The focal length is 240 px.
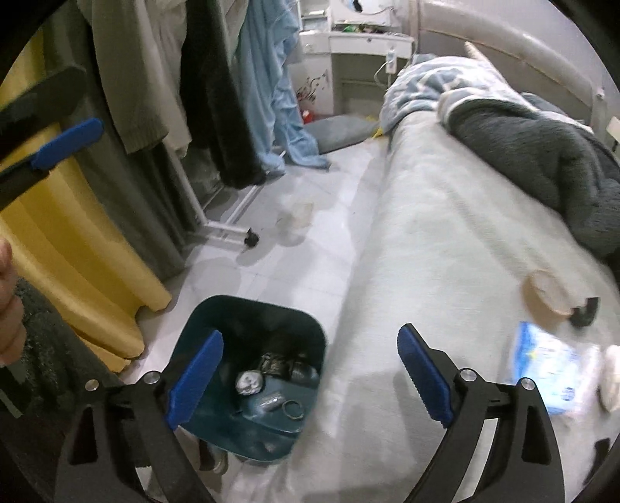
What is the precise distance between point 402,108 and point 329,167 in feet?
1.85

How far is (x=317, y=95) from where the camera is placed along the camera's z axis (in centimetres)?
126.5

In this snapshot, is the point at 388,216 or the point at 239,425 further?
the point at 239,425

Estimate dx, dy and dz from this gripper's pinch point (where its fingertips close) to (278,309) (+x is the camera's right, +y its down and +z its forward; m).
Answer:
(-0.048, 0.037, 0.216)

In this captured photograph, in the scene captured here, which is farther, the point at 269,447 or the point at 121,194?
the point at 121,194

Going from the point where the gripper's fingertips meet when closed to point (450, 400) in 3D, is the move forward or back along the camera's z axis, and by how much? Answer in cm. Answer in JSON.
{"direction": "back", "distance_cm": 7.1}

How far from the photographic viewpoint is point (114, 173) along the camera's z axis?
40.0 cm

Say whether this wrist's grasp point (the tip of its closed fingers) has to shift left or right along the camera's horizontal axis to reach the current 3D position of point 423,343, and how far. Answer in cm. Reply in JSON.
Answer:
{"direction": "right", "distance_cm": 4.9}

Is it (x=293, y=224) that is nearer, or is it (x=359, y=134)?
(x=293, y=224)

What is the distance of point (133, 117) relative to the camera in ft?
0.88

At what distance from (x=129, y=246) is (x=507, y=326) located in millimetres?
746

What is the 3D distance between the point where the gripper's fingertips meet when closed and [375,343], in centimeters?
6.3

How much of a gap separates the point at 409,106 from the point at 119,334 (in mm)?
1022

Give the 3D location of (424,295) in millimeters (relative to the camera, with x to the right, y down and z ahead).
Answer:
(90, 28, 168)

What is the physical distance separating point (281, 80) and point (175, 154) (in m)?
0.61

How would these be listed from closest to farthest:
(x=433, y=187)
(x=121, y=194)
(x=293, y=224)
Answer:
(x=433, y=187)
(x=121, y=194)
(x=293, y=224)

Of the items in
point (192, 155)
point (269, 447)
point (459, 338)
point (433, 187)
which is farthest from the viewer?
point (192, 155)

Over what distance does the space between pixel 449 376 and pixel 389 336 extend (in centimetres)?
9.2

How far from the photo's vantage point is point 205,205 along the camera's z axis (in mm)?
878

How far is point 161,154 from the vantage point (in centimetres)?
57.4

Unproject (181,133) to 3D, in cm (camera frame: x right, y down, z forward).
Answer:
(-26.9, -26.6, 39.6)

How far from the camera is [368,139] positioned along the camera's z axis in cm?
123.6

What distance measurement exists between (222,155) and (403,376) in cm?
51.8

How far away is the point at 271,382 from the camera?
1.651 ft

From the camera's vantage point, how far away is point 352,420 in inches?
4.99

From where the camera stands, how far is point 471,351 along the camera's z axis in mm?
127

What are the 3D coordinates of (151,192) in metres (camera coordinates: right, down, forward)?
(-0.499, -0.214, 0.606)
